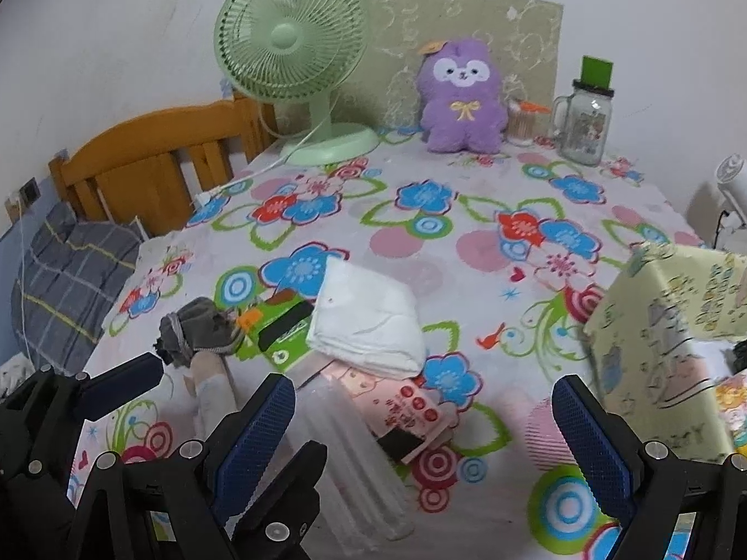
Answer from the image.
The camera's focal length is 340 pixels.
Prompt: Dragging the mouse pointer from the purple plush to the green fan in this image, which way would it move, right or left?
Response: left

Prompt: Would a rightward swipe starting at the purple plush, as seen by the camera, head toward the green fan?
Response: no

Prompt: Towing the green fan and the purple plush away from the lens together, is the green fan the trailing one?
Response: yes

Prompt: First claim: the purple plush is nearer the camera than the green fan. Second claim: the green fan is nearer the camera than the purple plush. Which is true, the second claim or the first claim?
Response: the second claim

